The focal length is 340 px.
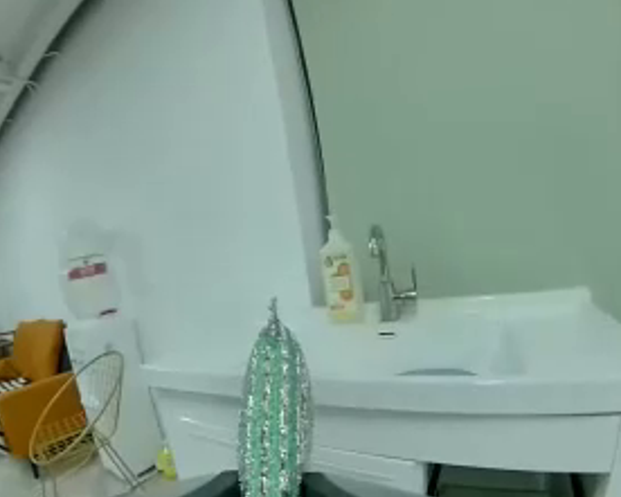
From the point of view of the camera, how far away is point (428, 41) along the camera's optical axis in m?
0.975

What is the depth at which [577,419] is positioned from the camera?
0.342 metres

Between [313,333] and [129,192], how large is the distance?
1148 millimetres

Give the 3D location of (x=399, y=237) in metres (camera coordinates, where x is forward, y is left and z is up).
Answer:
(1.045, -0.273, 0.038)

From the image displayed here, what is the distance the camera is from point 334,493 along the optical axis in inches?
3.14

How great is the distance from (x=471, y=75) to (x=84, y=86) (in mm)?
1942

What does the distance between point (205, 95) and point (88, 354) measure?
1.241 metres

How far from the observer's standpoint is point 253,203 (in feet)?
3.746

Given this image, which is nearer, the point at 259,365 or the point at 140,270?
the point at 259,365

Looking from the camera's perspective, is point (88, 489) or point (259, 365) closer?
point (259, 365)

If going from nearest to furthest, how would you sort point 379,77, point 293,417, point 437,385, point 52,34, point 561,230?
point 293,417 < point 437,385 < point 561,230 < point 379,77 < point 52,34

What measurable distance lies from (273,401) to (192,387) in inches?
24.58

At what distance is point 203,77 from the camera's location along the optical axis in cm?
123.2

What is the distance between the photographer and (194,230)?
4.213 ft

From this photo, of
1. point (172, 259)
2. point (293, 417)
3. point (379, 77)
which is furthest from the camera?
point (172, 259)

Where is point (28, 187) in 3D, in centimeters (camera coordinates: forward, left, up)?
(216.4, 214.8, 55.9)

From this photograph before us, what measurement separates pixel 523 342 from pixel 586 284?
0.400 m

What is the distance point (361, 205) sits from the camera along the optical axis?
110.4 centimetres

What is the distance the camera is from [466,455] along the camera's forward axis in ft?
1.340

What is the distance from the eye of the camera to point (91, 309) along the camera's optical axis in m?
1.444

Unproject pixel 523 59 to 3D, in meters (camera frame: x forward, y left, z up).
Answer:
(0.853, -0.594, 0.549)

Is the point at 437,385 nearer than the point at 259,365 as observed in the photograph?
No

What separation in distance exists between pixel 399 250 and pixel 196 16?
1.206 meters
